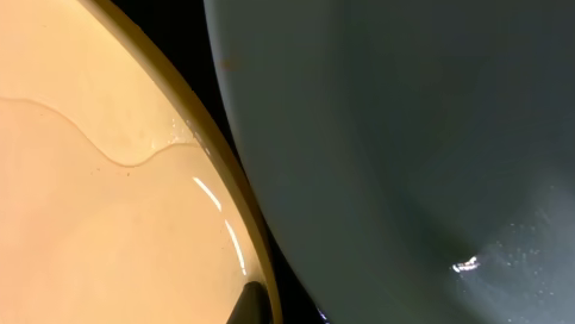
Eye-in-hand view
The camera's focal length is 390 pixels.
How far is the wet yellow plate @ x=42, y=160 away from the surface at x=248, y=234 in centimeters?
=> 6.0
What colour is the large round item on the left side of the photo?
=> Pale yellow-orange
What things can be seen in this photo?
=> Two wet plates side by side, one yellowish and one grey, with a dark tip at the bottom edge.
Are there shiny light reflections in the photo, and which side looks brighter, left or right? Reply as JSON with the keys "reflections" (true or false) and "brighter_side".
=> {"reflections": true, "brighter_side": "left"}
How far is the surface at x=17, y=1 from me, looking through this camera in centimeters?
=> 8.5
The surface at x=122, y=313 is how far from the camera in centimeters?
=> 11.3
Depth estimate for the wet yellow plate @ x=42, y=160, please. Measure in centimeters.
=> 10.0
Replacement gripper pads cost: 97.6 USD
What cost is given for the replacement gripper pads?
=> 97.6 USD
